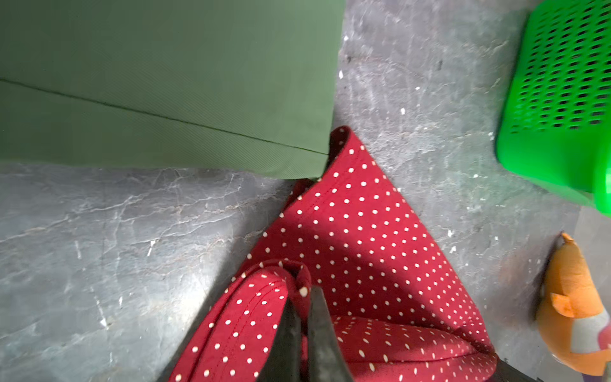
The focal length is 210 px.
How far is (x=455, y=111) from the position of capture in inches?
8.86

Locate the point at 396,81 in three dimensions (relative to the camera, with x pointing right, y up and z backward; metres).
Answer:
(0.079, 0.081, -0.184)

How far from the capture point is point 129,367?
0.407 feet

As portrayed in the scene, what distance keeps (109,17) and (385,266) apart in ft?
0.711

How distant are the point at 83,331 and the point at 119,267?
35 mm

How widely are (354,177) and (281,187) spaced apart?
5.1 cm

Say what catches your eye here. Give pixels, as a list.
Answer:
- olive green skirt (166, 83)
- orange plush fish (575, 314)

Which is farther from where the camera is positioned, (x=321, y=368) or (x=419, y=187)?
(x=419, y=187)

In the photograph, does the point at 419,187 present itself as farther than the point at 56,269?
Yes

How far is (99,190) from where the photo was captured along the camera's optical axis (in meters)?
0.108

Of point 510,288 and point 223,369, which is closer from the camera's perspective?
point 223,369

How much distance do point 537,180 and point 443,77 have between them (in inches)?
7.36

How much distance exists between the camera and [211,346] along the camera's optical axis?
0.132m

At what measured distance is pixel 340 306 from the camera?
170mm

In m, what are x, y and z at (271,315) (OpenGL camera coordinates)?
(-0.022, -0.082, -0.141)

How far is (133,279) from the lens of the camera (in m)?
0.119

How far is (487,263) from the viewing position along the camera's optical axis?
30.3cm

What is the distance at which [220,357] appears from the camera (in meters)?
0.134
